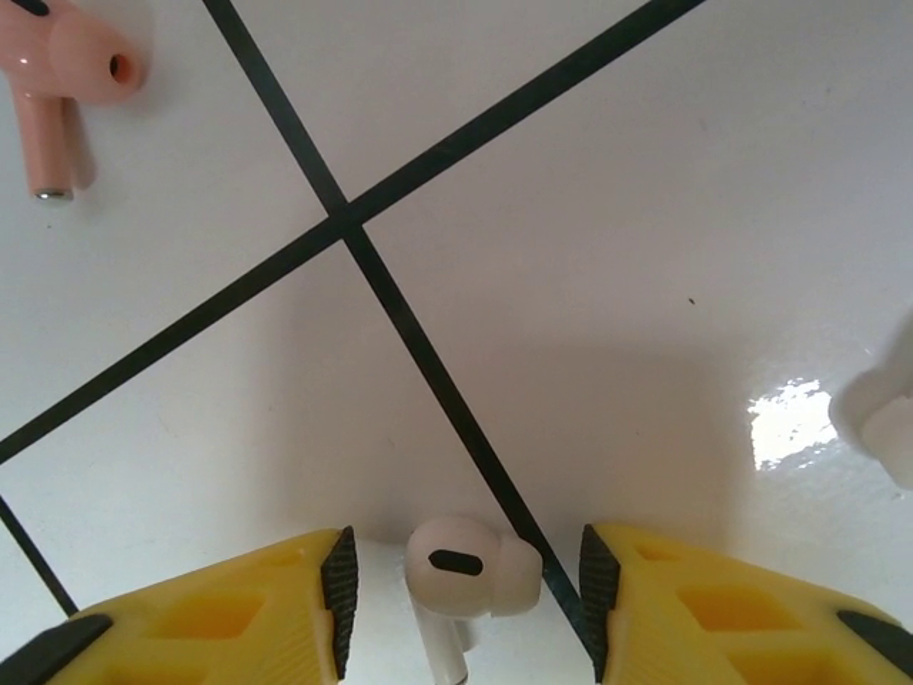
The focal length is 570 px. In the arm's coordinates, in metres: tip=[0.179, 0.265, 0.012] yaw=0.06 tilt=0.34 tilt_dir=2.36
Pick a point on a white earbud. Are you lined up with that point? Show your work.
White earbud: at (465, 571)
Spot straight below the gripper: (468, 556)
Error right in the picture ≈ 0.001 m
Error up in the picture ≈ 0.000 m
Picture right, in the arm's axes = (cos(yaw), sin(yaw)) = (cos(0.06), sin(0.06)) = (0.998, 0.060)
Picture up, in the arm's axes = (-sin(yaw), cos(yaw)) = (-0.060, 0.998)
Move = error right × picture right + error up × picture up = 0.001 × (0.998, 0.060) + 0.000 × (-0.060, 0.998) = (0.001, 0.000) m
Target = tip + move = (0.179, 0.265) + (0.001, 0.000) = (0.180, 0.265) m
Length of the move = √(0.001² + 0.000²) = 0.001 m
Lined up (within 0.02 m)? 0.001 < 0.02, so yes
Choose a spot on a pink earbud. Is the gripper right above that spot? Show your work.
Pink earbud: at (66, 66)
Spot straight below the gripper: (468, 556)
Error right in the picture ≈ -0.057 m
Error up in the picture ≈ 0.078 m
Picture right, in the arm's axes = (cos(yaw), sin(yaw)) = (cos(0.06), sin(0.06)) = (0.998, 0.060)
Picture up, in the arm's axes = (-sin(yaw), cos(yaw)) = (-0.060, 0.998)
Move = error right × picture right + error up × picture up = -0.057 × (0.998, 0.060) + 0.078 × (-0.060, 0.998) = (-0.062, 0.074) m
Target = tip + move = (0.179, 0.265) + (-0.062, 0.074) = (0.117, 0.339) m
Length of the move = √((-0.062)² + 0.074²) = 0.097 m
Lined up (within 0.02 m)? 0.097 ≥ 0.02, so no
